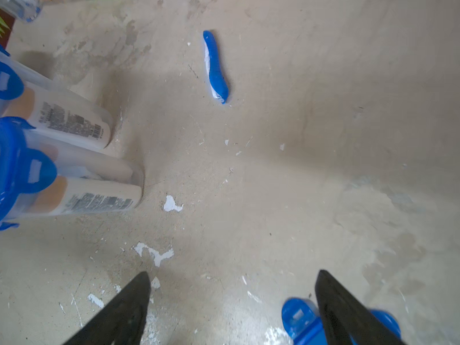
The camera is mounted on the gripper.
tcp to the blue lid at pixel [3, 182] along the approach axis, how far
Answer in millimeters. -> 62 mm
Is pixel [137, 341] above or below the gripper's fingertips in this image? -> below
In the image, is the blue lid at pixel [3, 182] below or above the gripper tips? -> above
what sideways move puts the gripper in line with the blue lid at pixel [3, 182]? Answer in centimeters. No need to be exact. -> 17 cm to the left
